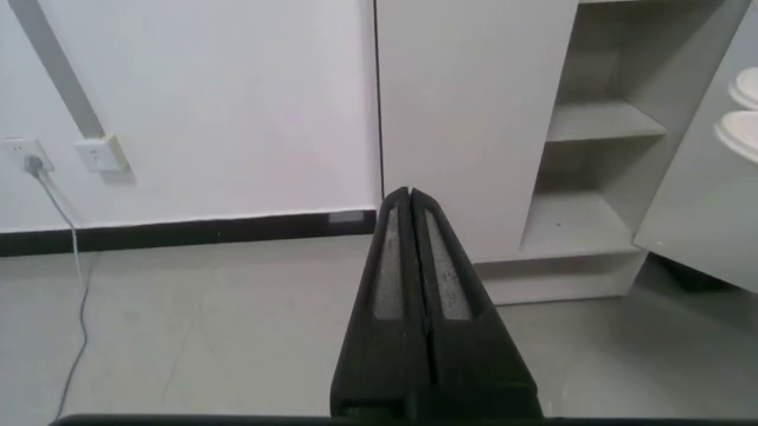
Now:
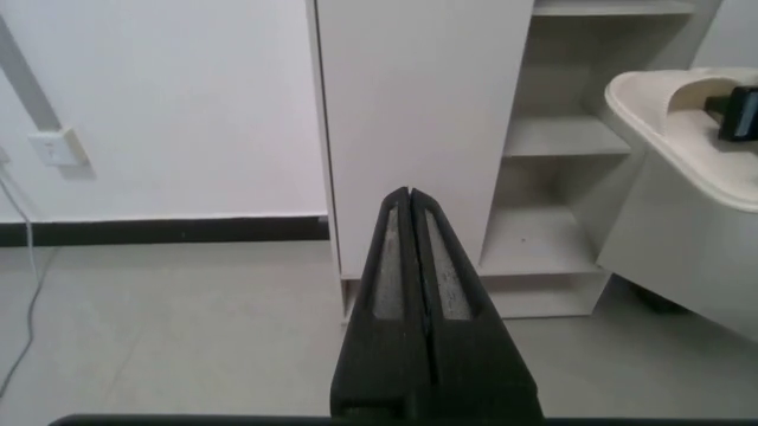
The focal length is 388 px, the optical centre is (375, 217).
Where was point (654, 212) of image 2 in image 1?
[693, 190]
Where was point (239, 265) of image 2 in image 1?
[278, 262]
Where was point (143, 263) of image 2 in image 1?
[184, 263]
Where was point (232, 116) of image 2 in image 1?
[269, 116]
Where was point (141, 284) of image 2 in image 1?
[185, 284]
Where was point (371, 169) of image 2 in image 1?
[419, 160]
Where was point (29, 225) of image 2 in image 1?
[73, 231]
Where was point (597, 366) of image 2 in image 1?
[637, 344]
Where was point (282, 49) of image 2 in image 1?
[317, 48]
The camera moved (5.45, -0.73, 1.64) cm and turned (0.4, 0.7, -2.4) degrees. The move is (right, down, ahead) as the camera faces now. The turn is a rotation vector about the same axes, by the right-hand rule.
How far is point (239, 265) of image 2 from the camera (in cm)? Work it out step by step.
Same point in image 1: (278, 262)
Lens distortion: small
Corrected for the turn = (278, 262) rotated by (-0.4, -0.7, 2.4) degrees = (271, 261)
Disparity in x = 271 - 239 = 32 px
Pixels from centre = 271 - 375 = -104 px
Depth = (focal length * move right - pixels from centre * move ahead) / disparity = (388 * 5.45 - (-104) * 1.64) / 32 = (2114.6 - (-170.56)) / 32 = 2285.16 / 32 = 71.4 cm
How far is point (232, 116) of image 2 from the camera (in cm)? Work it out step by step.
Same point in image 1: (269, 116)
Lens distortion: small
Corrected for the turn = (269, 116) rotated by (-0.4, -0.7, 2.4) degrees = (268, 114)
Disparity in x = 268 - 232 = 36 px
Pixels from centre = 268 - 375 = -107 px
Depth = (focal length * move right - pixels from centre * move ahead) / disparity = (388 * 5.45 - (-107) * 1.64) / 36 = (2114.6 - (-175.48)) / 36 = 2290.08 / 36 = 63.6 cm
